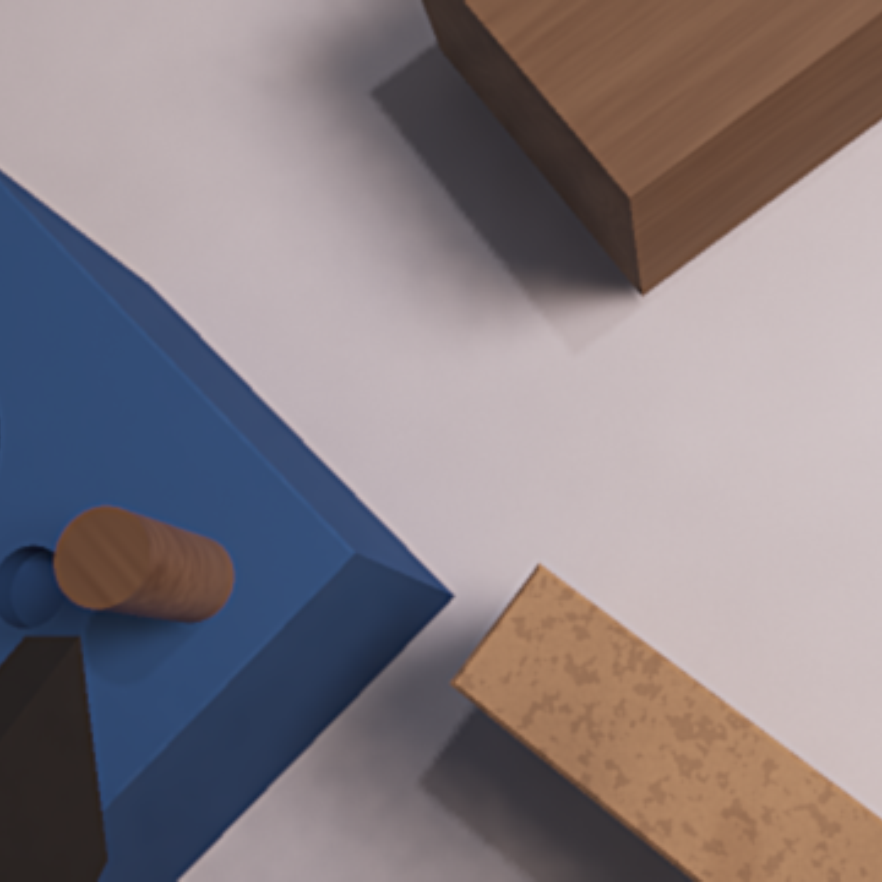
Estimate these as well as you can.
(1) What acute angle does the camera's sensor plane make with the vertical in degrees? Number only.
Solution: 72
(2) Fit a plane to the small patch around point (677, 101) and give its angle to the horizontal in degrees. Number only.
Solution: 0
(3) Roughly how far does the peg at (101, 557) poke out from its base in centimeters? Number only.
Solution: 2.6
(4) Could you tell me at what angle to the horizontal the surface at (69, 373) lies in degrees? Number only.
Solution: 0
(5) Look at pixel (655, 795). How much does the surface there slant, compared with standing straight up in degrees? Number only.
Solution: 90
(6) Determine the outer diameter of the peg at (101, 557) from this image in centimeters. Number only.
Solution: 1.2
